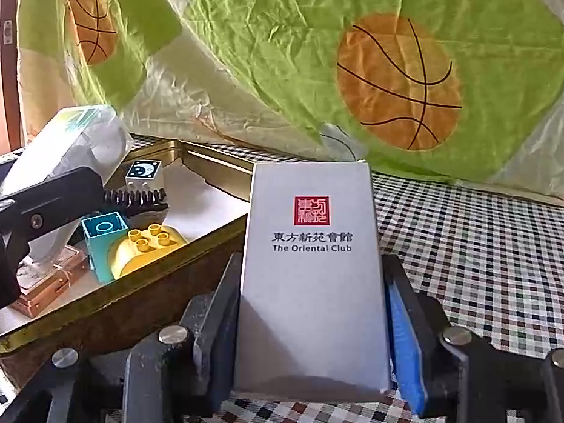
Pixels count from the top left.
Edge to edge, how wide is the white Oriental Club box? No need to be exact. 4 cm
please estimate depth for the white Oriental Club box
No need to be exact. 9 cm
